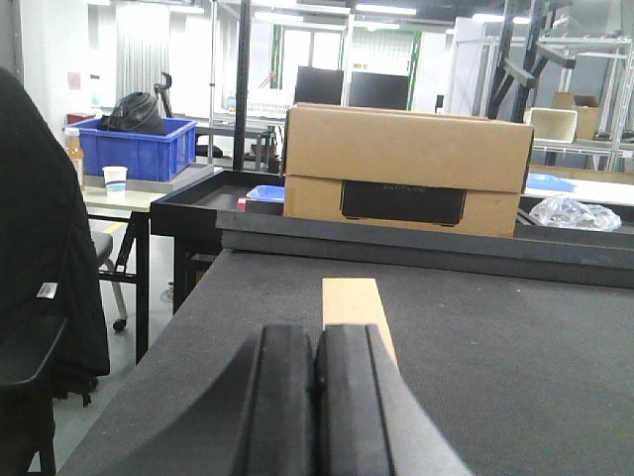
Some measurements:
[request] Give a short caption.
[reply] A gripper faces a tan block on a dark table in a busy workspace.
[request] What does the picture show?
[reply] A gripper reaches over a dark table toward a small tan block, with a large cardboard box and a cluttered workspace behind it.
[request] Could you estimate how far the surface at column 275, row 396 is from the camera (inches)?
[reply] 3.2
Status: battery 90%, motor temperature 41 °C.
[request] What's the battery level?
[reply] 90%
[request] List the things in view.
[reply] A large cardboard box, a small tan block, a blue bin, a paper cup, a bottle, dark screens, black tables and a gripper are in view.
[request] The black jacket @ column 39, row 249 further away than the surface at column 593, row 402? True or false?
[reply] True
